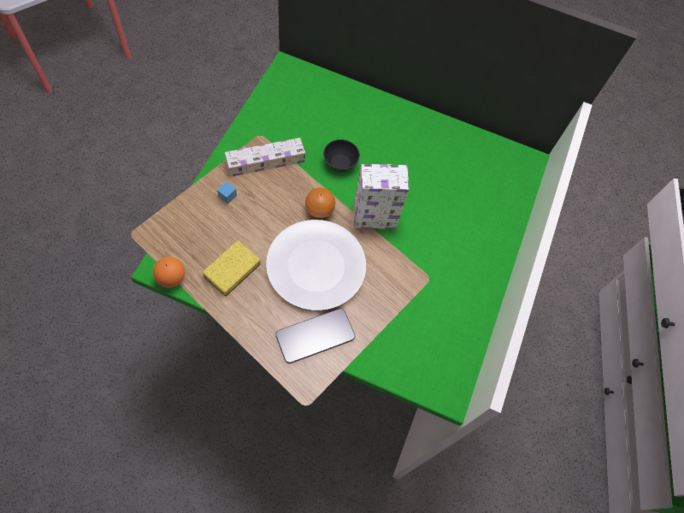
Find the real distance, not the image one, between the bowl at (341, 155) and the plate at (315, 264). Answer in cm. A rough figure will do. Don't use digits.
Thirty-one centimetres

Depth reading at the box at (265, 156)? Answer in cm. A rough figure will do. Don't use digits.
One hundred forty-four centimetres

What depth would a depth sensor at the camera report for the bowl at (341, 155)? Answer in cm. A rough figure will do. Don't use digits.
One hundred fifty centimetres

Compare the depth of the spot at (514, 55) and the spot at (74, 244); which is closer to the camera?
The spot at (514, 55)

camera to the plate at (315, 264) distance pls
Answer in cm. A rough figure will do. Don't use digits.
One hundred thirty-six centimetres

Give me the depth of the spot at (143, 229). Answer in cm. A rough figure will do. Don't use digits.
One hundred thirty-seven centimetres

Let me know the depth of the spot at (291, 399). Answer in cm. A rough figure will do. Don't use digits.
Two hundred thirteen centimetres

